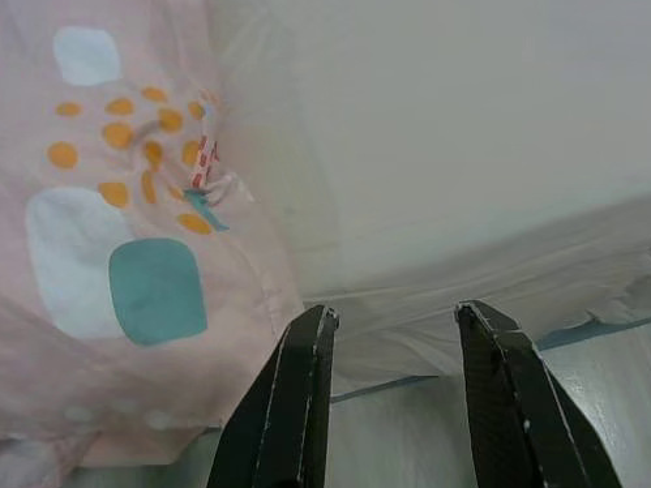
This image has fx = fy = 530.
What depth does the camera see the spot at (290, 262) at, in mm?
336
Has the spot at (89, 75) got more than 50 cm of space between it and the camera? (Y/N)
N
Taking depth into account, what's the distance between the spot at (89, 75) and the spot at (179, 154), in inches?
2
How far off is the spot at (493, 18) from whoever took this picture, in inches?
14
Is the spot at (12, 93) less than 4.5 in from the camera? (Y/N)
N
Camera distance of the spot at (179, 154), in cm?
29
